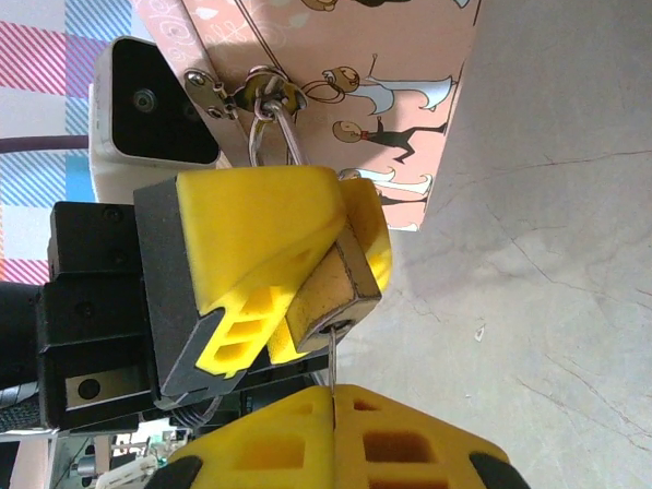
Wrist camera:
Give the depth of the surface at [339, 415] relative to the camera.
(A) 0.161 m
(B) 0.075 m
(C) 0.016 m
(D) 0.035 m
(B)

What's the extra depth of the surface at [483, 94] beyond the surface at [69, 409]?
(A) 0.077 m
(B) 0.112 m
(B)

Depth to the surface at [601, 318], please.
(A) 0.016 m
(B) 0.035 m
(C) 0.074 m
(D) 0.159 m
(D)

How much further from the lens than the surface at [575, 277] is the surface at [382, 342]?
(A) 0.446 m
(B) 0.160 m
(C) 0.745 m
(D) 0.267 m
(B)

